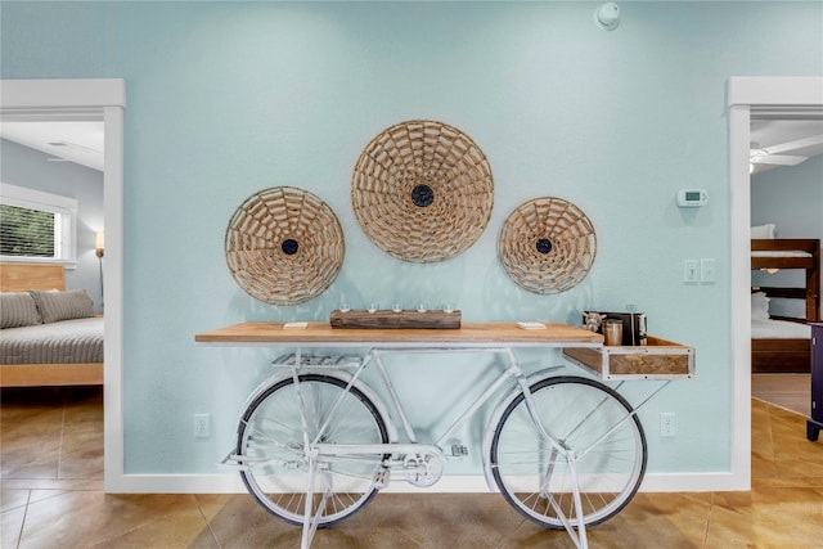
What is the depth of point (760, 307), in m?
4.93
